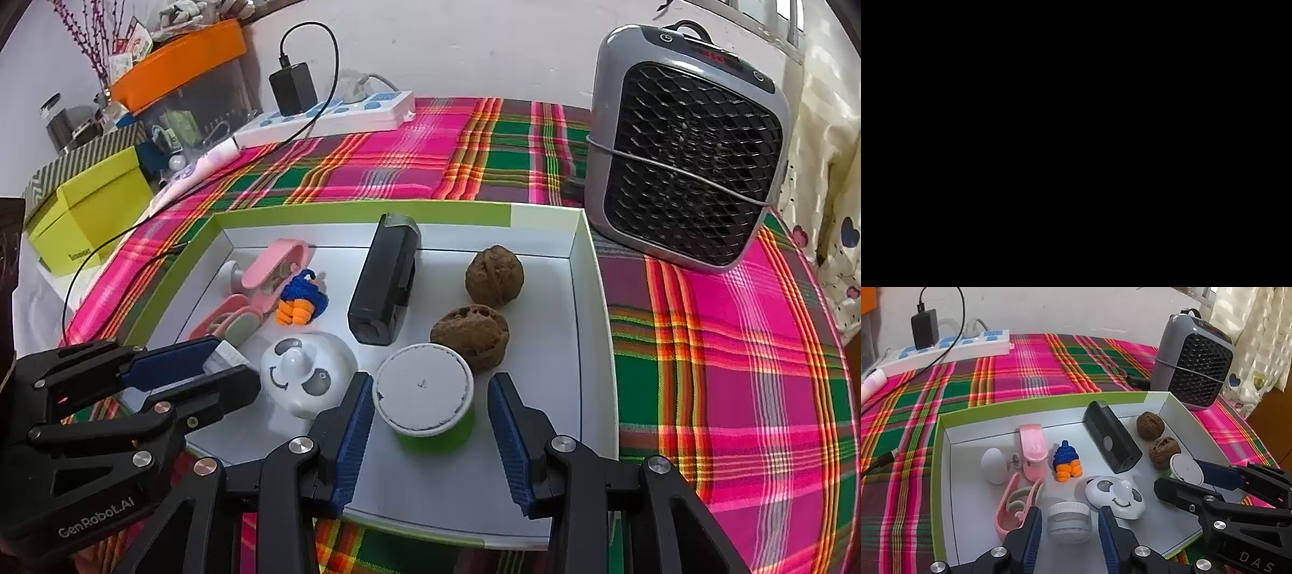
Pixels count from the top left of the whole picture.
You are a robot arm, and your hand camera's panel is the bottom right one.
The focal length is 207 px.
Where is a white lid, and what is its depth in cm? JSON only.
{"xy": [1069, 508], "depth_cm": 11.2}
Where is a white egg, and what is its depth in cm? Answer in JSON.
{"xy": [994, 465], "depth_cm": 13.4}
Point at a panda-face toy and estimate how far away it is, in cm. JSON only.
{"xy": [1115, 496], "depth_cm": 13.0}
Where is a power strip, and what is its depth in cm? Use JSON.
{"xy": [980, 346], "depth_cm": 26.8}
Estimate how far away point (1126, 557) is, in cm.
7.6
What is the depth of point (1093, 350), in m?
0.355
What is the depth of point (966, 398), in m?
0.208
